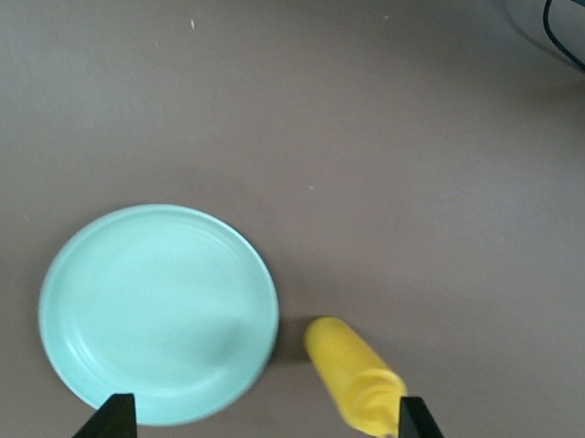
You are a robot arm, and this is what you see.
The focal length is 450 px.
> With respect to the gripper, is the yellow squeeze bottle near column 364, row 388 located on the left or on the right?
right
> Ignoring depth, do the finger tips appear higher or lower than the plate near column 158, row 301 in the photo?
lower
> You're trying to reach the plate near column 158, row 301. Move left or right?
left
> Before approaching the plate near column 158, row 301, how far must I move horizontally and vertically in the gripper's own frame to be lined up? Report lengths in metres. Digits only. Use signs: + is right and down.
(-0.118, 0.022)
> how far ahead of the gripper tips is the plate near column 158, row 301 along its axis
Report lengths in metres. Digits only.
0.244
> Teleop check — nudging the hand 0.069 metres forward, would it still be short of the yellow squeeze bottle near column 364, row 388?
yep
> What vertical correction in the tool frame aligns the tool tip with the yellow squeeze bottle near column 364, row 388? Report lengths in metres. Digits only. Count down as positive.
0.056
